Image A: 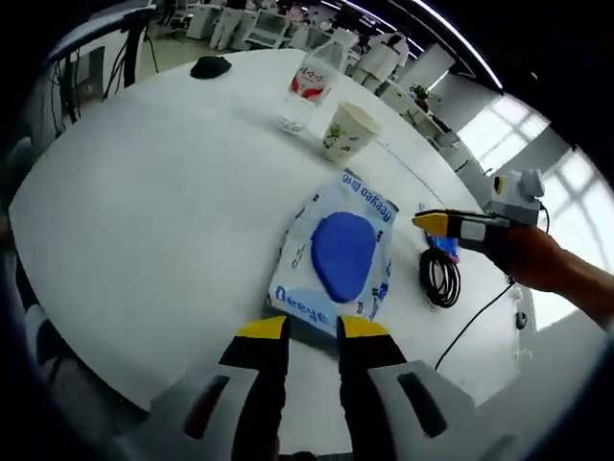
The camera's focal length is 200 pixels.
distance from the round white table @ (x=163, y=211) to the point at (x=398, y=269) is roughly 11.3 in
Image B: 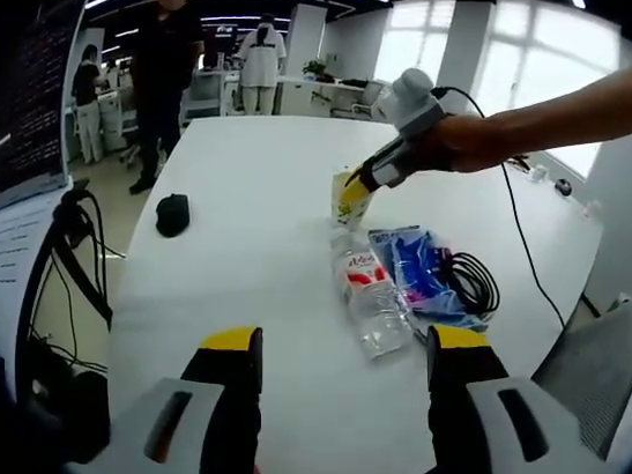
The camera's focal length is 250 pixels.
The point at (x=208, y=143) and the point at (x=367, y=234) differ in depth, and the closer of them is the point at (x=367, y=234).
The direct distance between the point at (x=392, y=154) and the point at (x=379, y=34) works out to 197.3 in.
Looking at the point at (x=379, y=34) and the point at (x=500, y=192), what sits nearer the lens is the point at (x=500, y=192).
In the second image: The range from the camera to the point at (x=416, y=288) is 11.5 in.
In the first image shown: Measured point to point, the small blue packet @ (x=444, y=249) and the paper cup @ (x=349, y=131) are 11.6 in apart.
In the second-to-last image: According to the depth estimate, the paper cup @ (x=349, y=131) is 9.6 in from the camera.
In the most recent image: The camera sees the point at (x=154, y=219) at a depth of 14.4 in.
